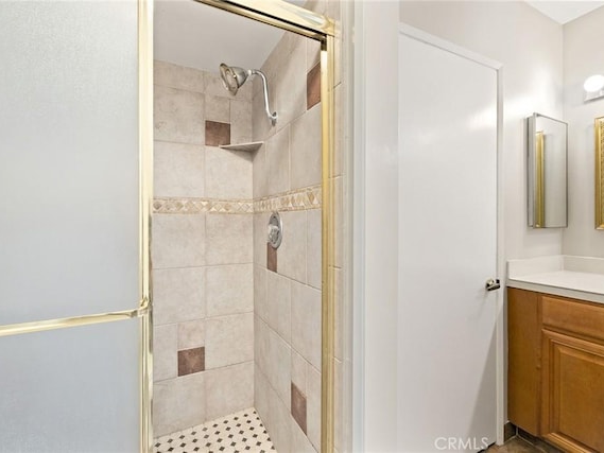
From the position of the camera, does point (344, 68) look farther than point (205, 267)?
No

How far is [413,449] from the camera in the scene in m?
1.26

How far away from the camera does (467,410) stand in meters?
1.43

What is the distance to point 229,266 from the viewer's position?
5.56 ft

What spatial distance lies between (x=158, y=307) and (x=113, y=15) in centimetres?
134

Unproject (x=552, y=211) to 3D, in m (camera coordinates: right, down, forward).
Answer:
(1.49, -0.09, 1.78)

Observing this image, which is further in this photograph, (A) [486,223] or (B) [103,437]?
(A) [486,223]

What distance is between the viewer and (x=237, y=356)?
1709 mm

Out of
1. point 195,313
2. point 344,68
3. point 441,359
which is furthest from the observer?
point 195,313

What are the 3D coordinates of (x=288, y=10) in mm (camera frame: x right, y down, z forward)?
(-39, -598, 806)

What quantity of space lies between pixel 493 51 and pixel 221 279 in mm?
1880

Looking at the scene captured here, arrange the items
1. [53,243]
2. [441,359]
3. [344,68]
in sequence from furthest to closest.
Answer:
[441,359], [344,68], [53,243]

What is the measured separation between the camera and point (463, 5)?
4.57ft

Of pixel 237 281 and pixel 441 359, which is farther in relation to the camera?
pixel 237 281

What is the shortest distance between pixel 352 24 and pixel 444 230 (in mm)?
919

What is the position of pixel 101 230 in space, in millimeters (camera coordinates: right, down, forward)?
(-383, 8, 548)

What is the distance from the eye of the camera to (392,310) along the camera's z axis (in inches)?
32.9

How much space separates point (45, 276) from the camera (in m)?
0.50

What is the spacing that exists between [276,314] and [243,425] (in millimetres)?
753

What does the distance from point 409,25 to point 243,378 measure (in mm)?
1969

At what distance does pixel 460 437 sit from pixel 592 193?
5.24 ft

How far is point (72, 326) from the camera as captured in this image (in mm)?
533

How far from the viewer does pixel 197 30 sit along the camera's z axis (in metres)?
1.30
